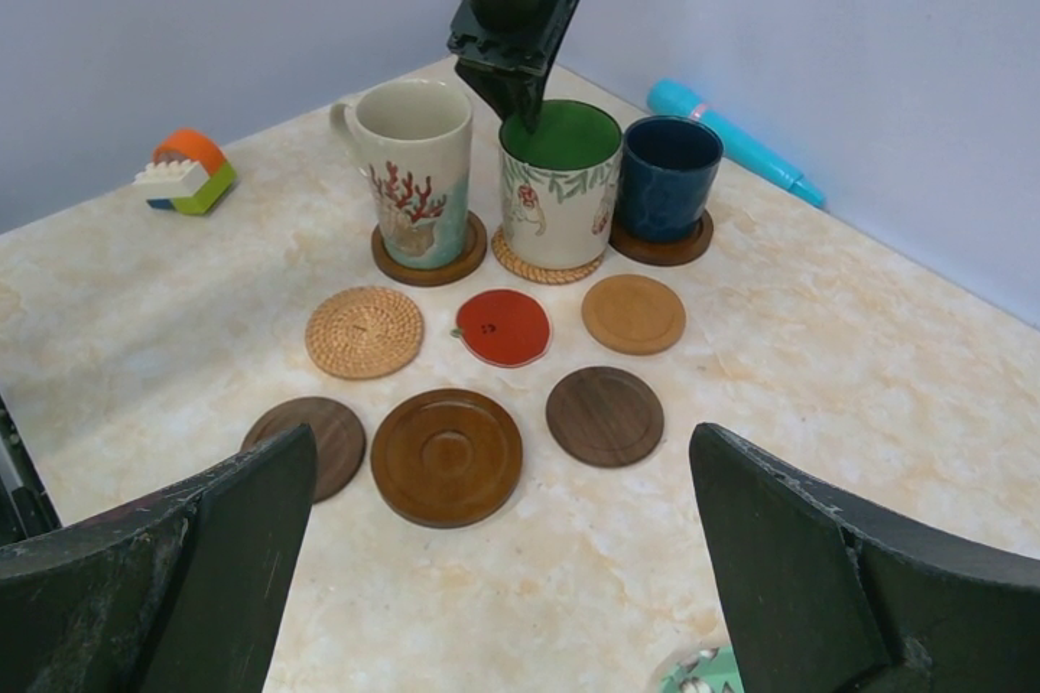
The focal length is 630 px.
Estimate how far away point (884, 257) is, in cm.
60.9
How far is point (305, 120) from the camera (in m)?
0.729
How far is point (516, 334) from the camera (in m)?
0.532
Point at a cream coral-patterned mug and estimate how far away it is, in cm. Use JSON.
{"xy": [418, 165], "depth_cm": 47.3}
